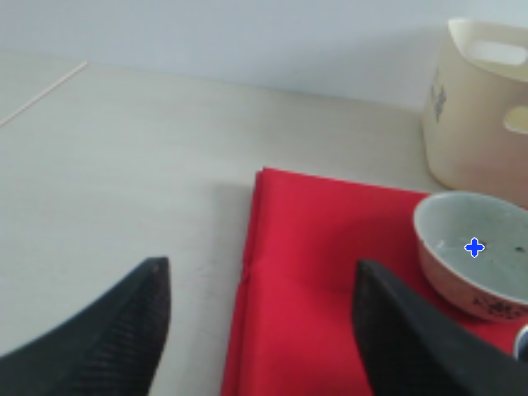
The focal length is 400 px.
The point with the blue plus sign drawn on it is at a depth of 36.4 cm.
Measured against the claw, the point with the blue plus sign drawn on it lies right.
